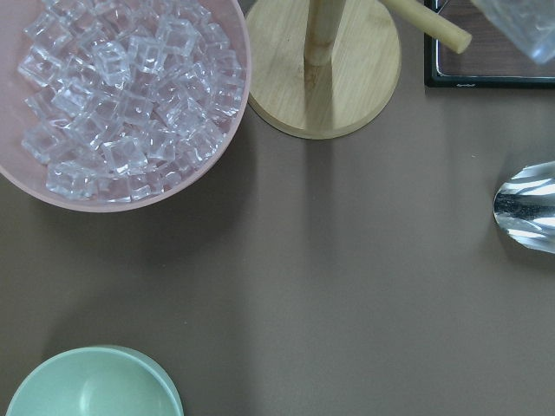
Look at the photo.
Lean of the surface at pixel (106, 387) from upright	88 deg
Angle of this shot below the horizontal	87 deg
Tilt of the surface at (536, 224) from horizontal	28 deg
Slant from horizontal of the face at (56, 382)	61 deg
